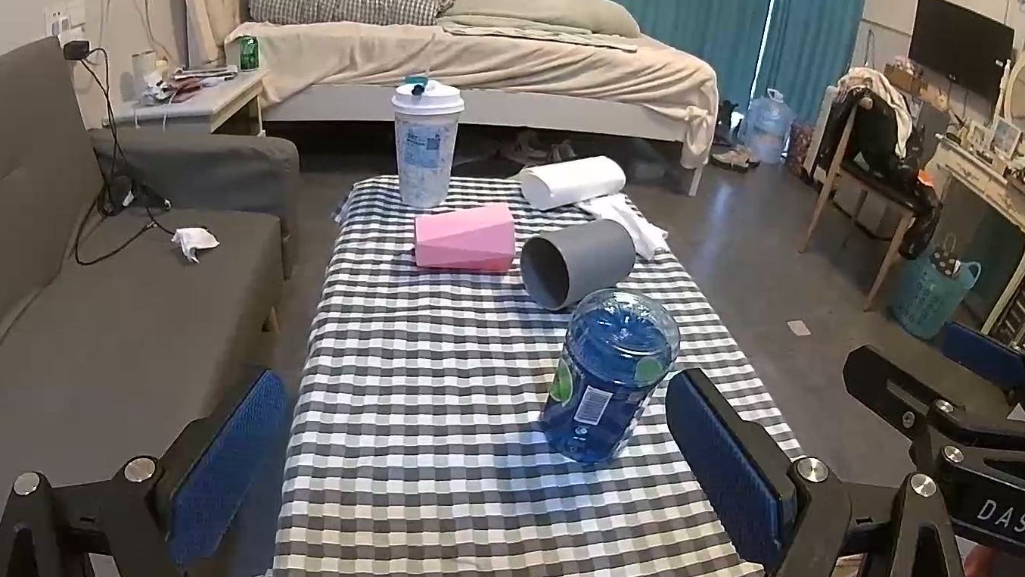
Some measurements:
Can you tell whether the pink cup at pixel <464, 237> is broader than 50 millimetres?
Yes.

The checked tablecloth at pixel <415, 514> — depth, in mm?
251

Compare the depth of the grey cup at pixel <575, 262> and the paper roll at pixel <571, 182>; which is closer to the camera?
grey cup

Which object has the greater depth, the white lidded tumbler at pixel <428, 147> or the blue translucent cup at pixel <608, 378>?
white lidded tumbler

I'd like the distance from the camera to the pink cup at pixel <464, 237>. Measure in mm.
450

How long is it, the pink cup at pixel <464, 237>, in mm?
99

